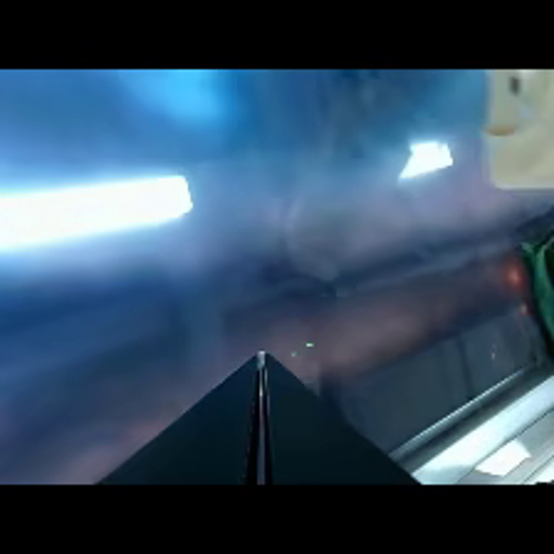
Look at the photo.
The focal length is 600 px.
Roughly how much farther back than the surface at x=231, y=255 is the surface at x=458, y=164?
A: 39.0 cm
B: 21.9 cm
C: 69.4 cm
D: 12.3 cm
B
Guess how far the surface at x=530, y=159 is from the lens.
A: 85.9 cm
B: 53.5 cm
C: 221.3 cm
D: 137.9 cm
A
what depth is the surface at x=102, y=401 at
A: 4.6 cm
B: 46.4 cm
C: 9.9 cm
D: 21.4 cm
B
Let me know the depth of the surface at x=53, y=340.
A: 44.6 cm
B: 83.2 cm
A
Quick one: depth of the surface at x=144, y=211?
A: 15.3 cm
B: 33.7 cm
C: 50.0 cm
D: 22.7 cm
C
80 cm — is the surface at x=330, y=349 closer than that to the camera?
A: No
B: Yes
B
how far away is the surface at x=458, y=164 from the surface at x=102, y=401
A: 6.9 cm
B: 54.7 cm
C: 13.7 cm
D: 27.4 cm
B
